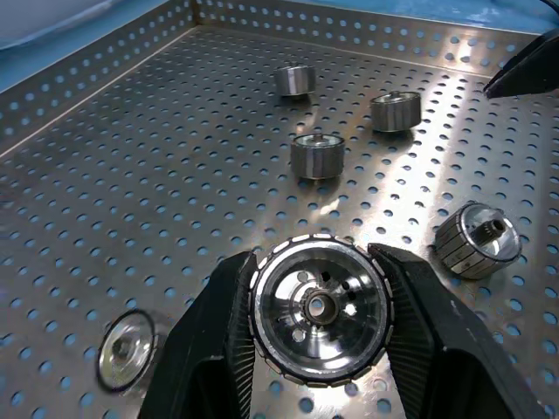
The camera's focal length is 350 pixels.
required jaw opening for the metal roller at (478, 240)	40mm
